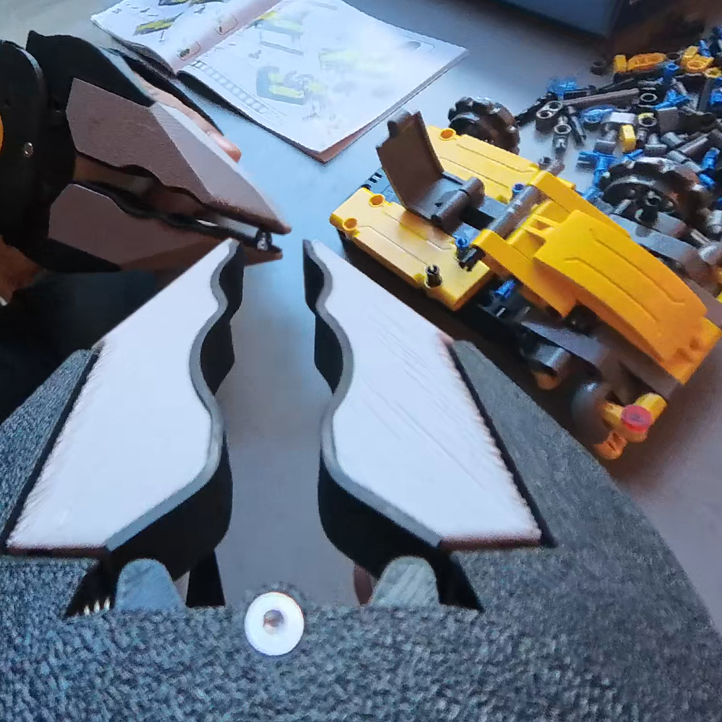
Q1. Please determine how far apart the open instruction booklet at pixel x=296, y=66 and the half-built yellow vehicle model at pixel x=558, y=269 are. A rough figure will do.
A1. about 265 mm

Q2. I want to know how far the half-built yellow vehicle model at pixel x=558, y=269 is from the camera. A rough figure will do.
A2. about 177 mm

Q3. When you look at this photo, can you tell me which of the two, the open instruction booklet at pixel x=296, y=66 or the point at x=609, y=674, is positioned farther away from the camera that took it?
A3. the open instruction booklet at pixel x=296, y=66

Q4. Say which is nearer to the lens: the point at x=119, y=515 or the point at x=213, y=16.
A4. the point at x=119, y=515

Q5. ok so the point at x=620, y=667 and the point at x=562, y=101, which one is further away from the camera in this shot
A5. the point at x=562, y=101

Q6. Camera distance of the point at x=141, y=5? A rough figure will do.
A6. about 432 mm

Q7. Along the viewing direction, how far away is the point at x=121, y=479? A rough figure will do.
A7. about 69 mm

